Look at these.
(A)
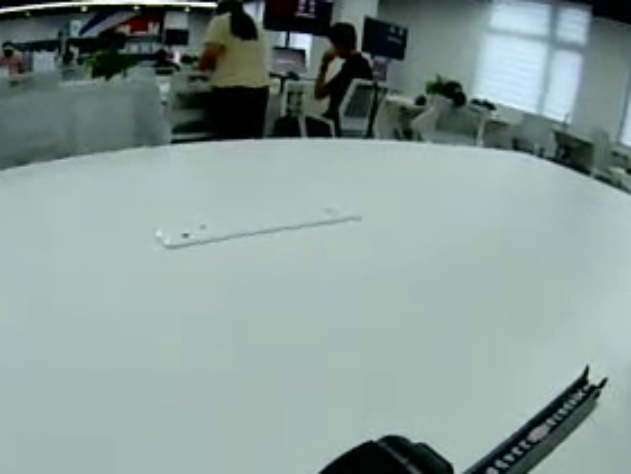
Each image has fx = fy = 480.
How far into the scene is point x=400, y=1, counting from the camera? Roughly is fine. It's roughly 704cm from the lens.
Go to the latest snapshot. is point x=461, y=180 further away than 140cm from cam No
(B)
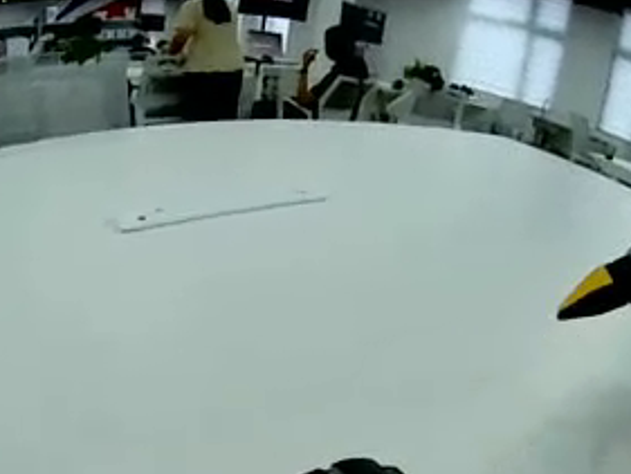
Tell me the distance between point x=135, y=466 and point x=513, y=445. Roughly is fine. Just about 23cm.
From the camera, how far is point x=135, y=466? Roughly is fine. The depth is 22cm.
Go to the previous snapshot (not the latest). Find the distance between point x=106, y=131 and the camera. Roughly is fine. Point x=106, y=131 sits about 110cm away.
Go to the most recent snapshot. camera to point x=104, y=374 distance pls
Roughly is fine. Around 29cm.
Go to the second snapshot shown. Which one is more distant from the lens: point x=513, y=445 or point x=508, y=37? I think point x=508, y=37.
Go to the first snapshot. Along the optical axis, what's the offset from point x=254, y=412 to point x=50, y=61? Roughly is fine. 499cm more distance.
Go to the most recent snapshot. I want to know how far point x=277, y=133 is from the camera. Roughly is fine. Estimated at 109cm.
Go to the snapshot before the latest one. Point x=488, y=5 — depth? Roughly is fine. 610cm.
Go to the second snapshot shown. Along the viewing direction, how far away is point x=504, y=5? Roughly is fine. 578cm, roughly.
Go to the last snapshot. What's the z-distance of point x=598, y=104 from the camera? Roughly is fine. The camera is 512cm from point x=598, y=104.
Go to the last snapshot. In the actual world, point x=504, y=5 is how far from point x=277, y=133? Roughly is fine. Close to 621cm.
